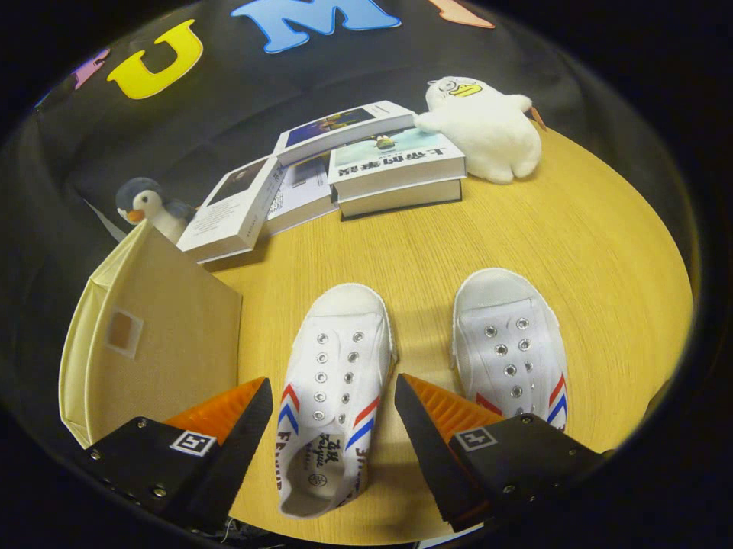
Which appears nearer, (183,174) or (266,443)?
(266,443)

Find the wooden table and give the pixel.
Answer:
(561, 229)

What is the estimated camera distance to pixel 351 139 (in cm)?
33.9

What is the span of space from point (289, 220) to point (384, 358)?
282 millimetres

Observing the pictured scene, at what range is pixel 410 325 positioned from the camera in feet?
0.75

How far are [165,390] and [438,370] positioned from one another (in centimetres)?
24.1

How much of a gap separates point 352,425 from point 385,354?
6.4 cm

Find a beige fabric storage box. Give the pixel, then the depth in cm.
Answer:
[157, 335], 15.8 cm

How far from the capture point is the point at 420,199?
30.5cm

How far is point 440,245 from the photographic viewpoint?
0.27m

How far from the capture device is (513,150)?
0.813 ft

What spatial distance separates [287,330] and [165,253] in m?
0.17

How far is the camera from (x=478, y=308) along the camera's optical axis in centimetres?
17.5

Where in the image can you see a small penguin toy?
[145, 205]

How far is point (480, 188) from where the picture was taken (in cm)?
30.0

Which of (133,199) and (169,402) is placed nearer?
(169,402)

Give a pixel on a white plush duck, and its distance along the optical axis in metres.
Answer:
[486,126], 0.236 metres

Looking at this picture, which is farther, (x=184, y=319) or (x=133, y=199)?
(x=133, y=199)

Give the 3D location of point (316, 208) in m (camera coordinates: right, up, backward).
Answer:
(-0.072, 0.113, -0.354)

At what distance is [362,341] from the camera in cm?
17.7

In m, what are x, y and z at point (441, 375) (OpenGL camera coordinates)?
(0.067, -0.098, -0.193)
